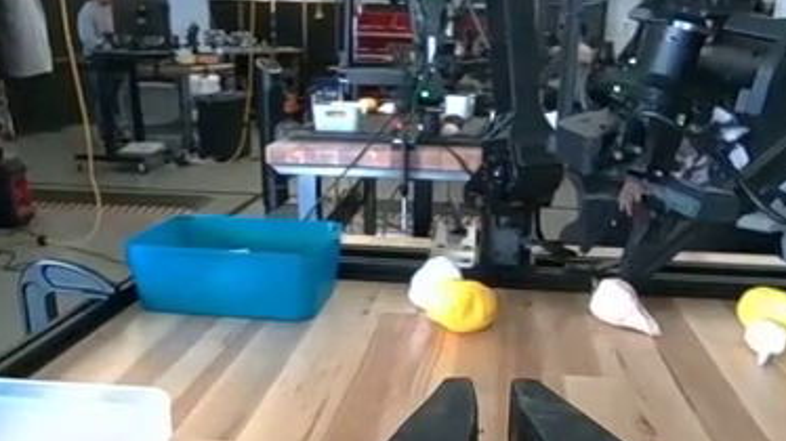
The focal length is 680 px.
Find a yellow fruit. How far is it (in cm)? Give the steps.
Location: (461, 309)
Edges: (436, 292), (492, 320)
Span in pixels = √((492 − 436)² + (320 − 292)²) = 63 px
Actual span ≈ 5.6 cm
Depth = focal length × actual span ÷ span in pixels = 680 × 5.6 ÷ 63 = 60.4 cm
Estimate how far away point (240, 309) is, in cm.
61.8
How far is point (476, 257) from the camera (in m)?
0.743
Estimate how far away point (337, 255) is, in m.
0.696
